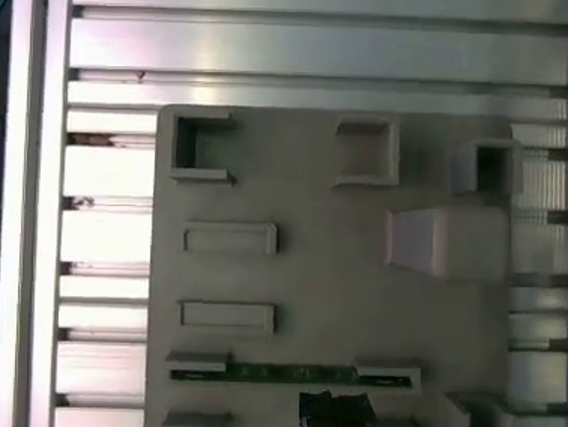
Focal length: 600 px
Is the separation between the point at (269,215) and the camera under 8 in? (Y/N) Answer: N.
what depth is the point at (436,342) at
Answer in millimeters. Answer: About 361 mm from the camera.
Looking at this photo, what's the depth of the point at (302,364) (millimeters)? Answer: Estimated at 359 mm.
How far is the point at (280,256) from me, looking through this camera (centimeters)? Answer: Looks like 35.9 cm.
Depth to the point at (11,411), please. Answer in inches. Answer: About 14.4 in.
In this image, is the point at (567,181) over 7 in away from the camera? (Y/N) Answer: Y.
